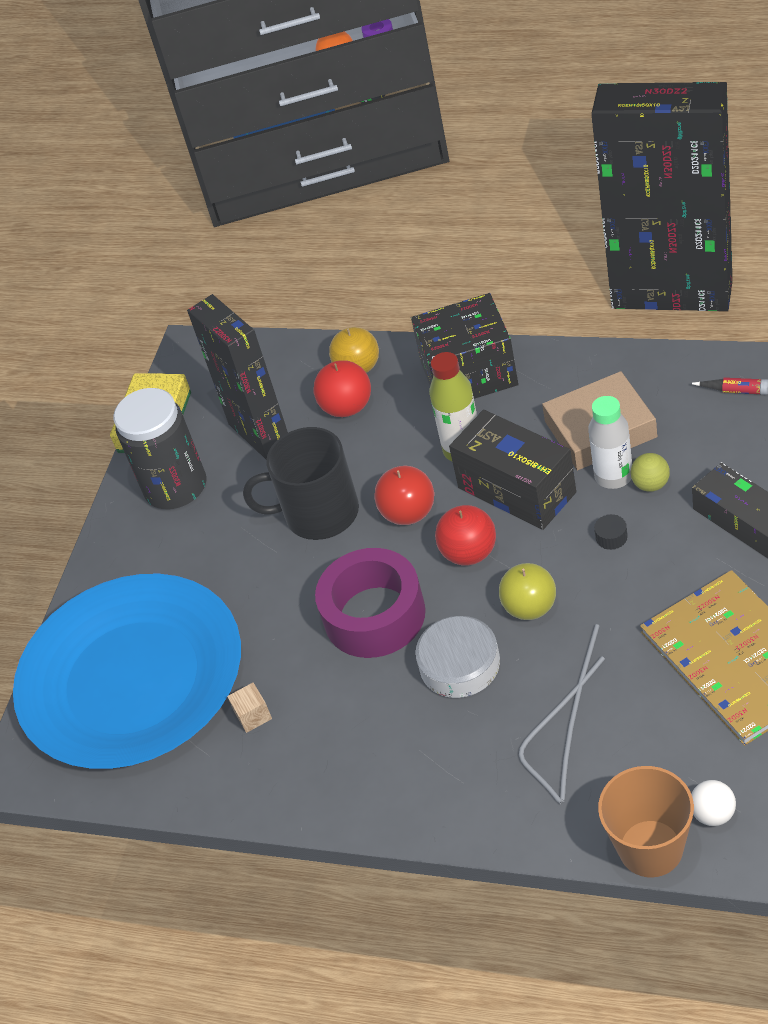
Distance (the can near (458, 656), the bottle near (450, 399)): 1.0 ft
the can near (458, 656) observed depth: 5.6 ft
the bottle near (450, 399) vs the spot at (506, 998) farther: The spot at (506, 998)
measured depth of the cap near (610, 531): 5.9 ft
